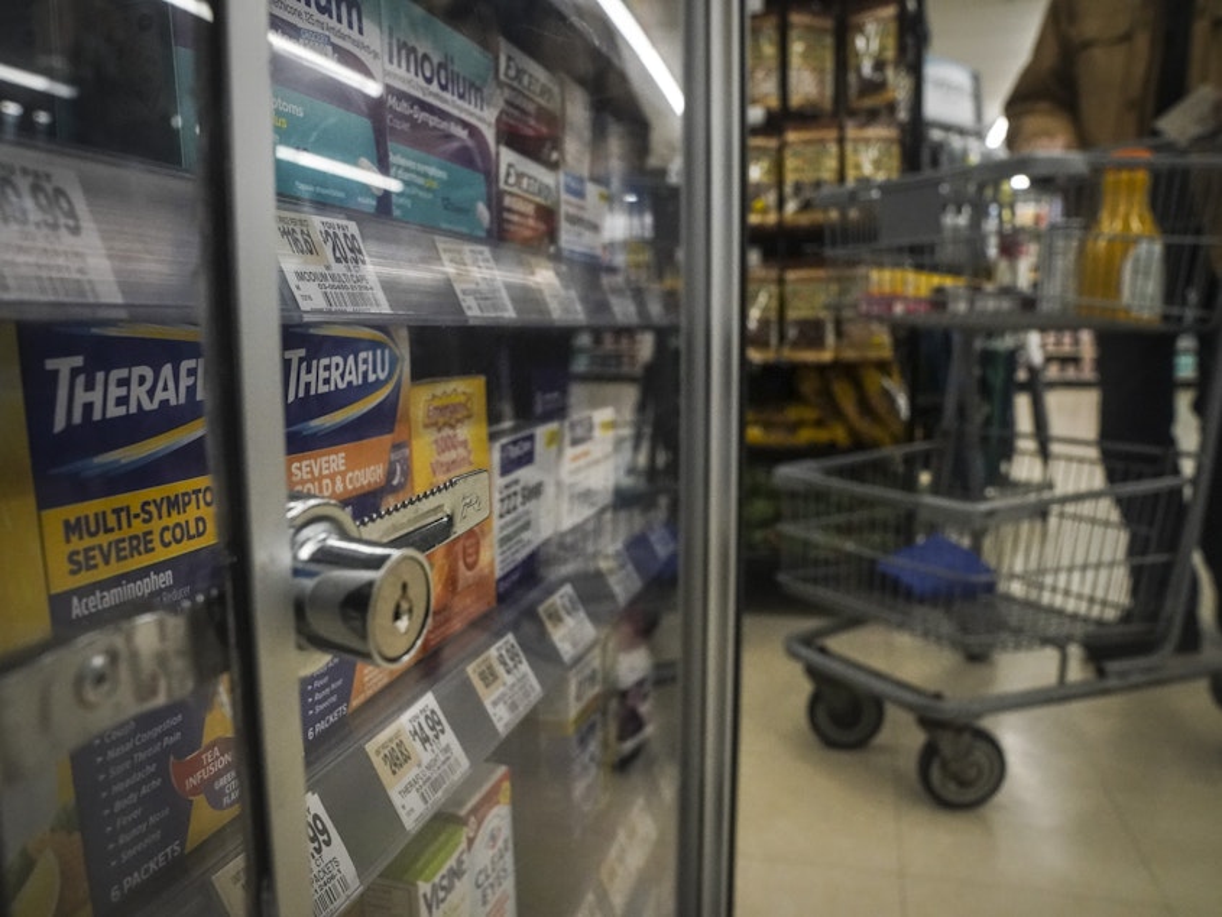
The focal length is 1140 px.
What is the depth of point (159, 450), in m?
0.625
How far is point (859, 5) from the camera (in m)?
2.559
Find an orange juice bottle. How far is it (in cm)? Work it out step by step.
Position in the image: (1124, 248)
Edge pixels: (1120, 318), (1128, 151)
Size in the image = √((1128 - 1120)² + (318 - 151)²) = 167 px
Actual size ≈ 26.0 cm
Depth = focal length · actual size / size in the image = 1140 · 26.0 / 167 = 177.5 cm
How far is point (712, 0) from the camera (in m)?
0.982
